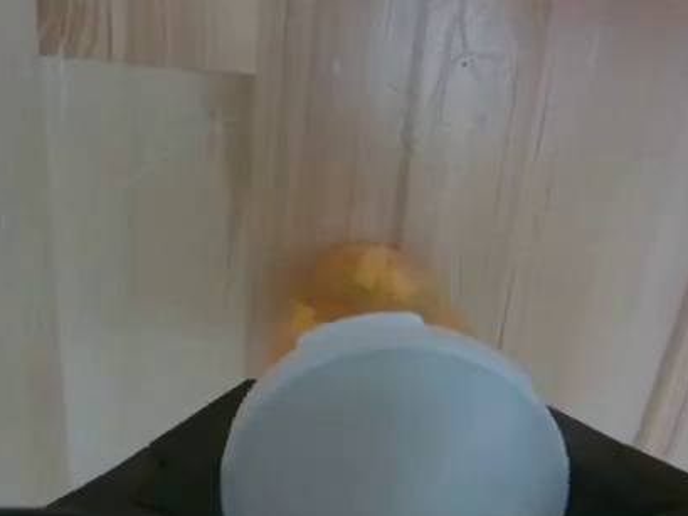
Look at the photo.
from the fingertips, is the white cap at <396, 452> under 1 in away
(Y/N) N
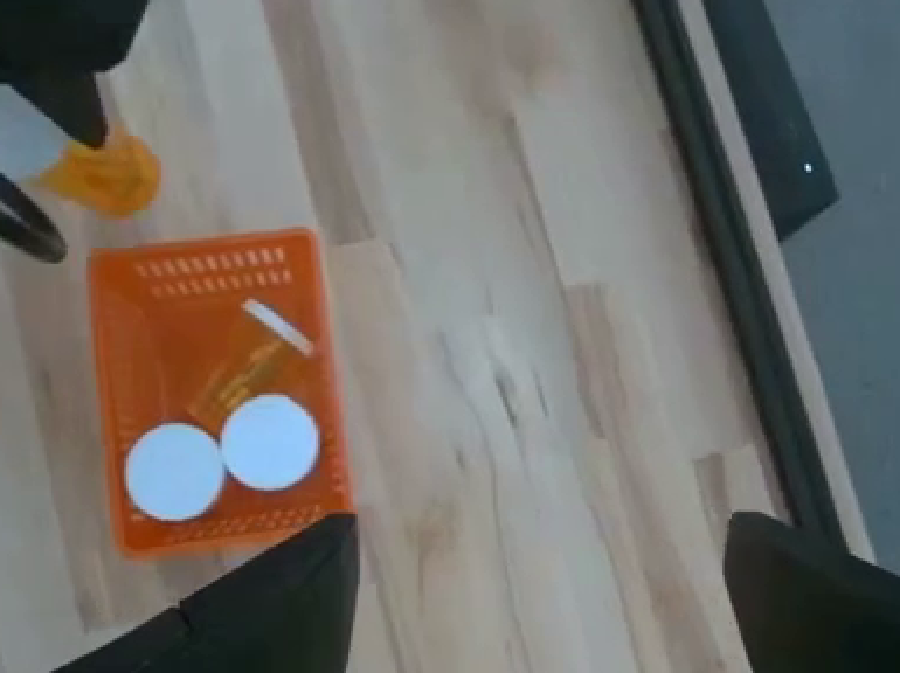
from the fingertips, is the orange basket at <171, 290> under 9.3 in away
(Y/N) N
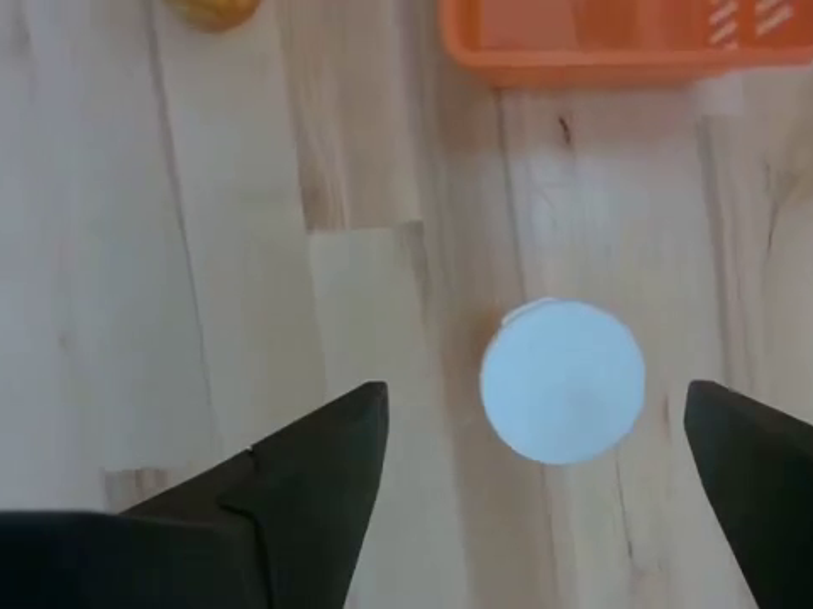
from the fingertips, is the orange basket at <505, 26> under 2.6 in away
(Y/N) N
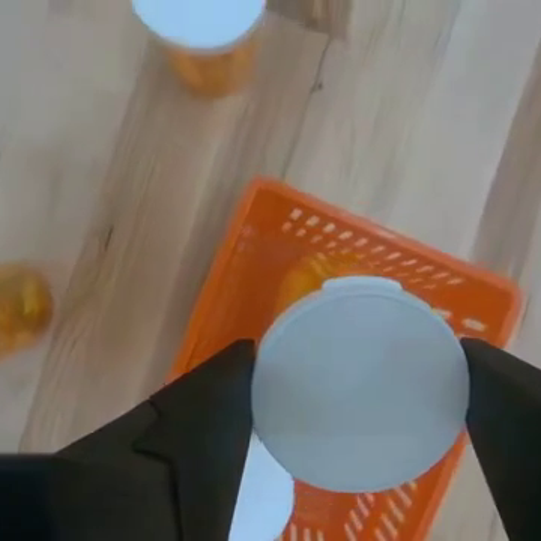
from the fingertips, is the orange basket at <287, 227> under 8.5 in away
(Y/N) Y
